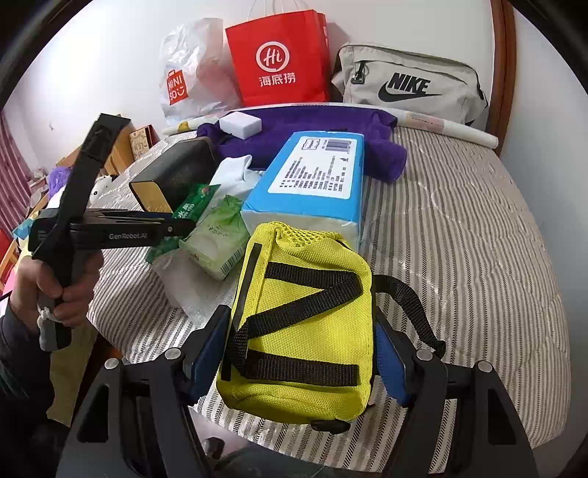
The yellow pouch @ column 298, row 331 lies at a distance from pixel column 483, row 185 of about 14 in.
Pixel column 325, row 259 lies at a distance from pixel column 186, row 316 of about 6 in.
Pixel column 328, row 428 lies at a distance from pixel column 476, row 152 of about 20 in.
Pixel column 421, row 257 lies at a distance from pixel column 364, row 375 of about 6 in.
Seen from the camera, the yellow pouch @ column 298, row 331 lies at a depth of 4 in.
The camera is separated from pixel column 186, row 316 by 7 in.
